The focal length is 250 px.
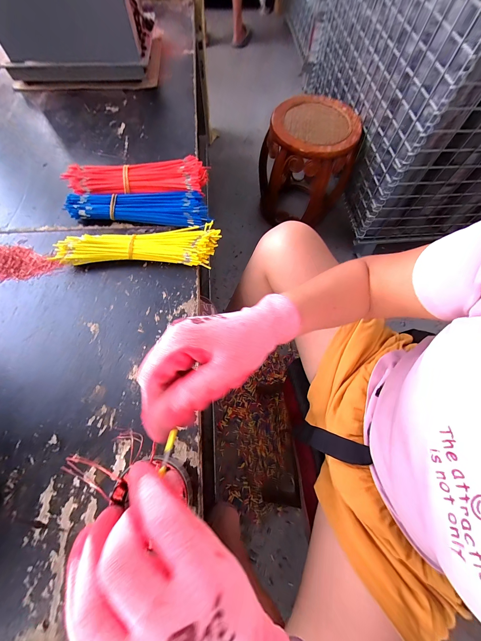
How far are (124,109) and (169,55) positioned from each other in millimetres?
229

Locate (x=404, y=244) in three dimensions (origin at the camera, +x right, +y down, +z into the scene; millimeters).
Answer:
(682, -317, 1048)

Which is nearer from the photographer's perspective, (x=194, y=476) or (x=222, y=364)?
(x=222, y=364)

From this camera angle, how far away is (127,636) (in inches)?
4.53

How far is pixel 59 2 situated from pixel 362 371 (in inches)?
36.89

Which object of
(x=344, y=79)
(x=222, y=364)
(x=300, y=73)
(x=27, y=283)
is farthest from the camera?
(x=300, y=73)

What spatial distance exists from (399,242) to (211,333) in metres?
1.118

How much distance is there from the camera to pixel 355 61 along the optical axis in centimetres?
84.2

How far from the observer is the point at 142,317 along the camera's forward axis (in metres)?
0.400

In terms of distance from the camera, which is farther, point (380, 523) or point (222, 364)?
point (380, 523)

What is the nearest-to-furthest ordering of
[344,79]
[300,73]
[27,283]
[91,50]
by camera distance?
[27,283] < [91,50] < [344,79] < [300,73]

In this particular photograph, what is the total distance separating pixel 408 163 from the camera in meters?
0.706

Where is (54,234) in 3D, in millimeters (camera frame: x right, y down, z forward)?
(-333, -154, 451)

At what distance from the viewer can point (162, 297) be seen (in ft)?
1.355

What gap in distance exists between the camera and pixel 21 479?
1.043 ft

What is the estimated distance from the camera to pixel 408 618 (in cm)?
29.3

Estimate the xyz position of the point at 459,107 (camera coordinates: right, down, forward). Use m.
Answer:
(0.509, -0.496, 0.585)

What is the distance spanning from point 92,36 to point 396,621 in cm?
114.5

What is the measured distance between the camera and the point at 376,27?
74.0 centimetres

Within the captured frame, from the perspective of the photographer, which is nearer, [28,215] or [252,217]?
[28,215]

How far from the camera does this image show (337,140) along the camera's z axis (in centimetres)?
81.7

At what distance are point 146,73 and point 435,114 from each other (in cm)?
70.6

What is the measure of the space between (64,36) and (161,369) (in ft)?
2.753
